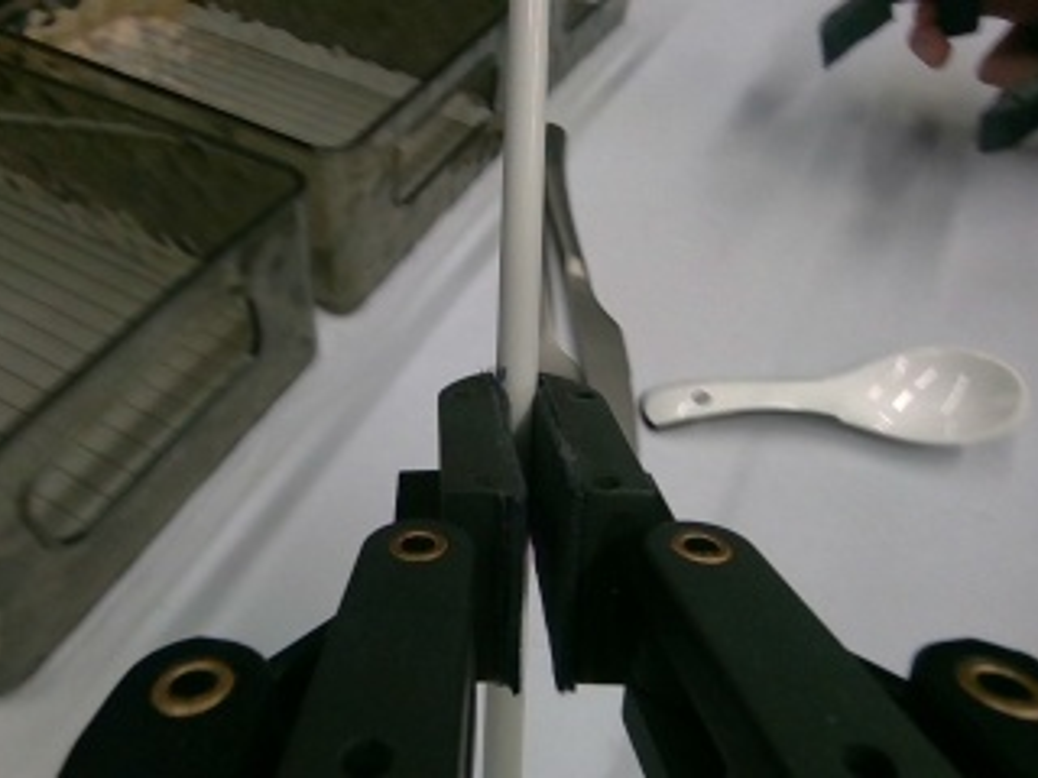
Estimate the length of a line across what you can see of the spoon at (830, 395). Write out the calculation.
Actual size ≈ 13.1 cm
Edges: (643, 395), (1026, 395)
Apparent size = 1026 - 643 = 383 px
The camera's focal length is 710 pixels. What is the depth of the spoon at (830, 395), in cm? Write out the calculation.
Depth = focal length · actual size / apparent size = 710 · 13.1 / 383 = 24.3 cm
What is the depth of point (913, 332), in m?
0.29
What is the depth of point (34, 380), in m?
0.25
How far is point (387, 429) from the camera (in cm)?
25.0
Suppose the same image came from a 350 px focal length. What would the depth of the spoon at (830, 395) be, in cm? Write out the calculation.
Depth = focal length · actual size / apparent size = 350 · 13.1 / 383 = 12.0 cm
